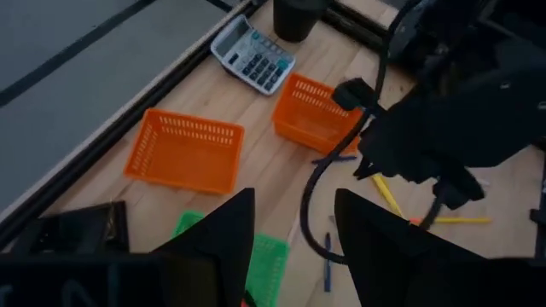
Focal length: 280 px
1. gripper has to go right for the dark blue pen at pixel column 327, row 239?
yes
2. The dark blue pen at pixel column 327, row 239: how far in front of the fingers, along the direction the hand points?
275 mm
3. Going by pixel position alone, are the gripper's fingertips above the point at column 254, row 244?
yes
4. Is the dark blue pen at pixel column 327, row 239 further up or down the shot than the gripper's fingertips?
down
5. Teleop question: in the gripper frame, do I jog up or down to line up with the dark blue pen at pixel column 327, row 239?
down
